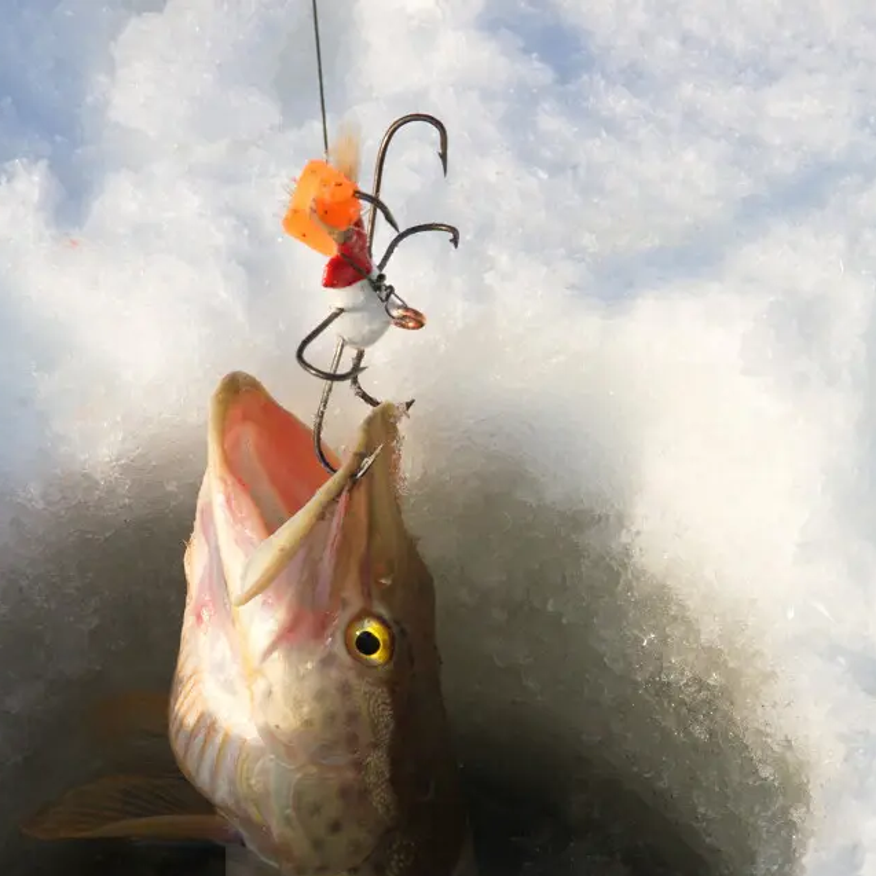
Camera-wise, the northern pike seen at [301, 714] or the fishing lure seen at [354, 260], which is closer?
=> The fishing lure
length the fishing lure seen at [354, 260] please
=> 7.2 centimeters
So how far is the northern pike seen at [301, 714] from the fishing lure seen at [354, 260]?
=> 11.9 centimeters
